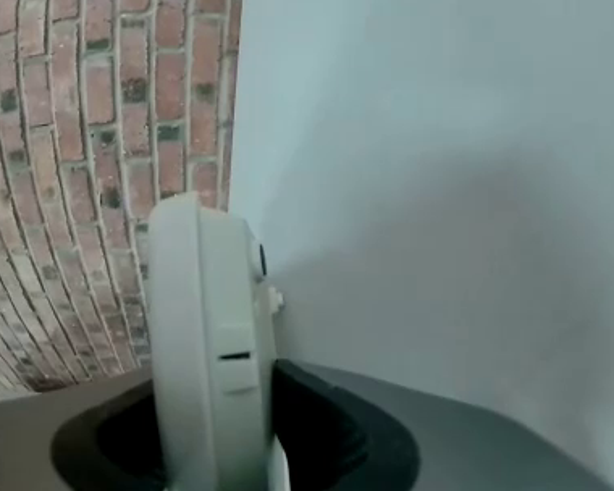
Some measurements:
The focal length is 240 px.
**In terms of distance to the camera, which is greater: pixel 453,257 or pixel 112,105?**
Pixel 112,105

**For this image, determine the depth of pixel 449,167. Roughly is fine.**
0.10m

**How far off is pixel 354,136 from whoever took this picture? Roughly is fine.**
0.14m

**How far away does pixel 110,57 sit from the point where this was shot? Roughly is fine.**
0.24m

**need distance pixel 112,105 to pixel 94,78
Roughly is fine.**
0.05m

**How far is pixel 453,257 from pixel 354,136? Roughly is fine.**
0.09m

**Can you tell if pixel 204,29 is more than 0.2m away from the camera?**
Yes

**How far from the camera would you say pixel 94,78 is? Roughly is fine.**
0.24m

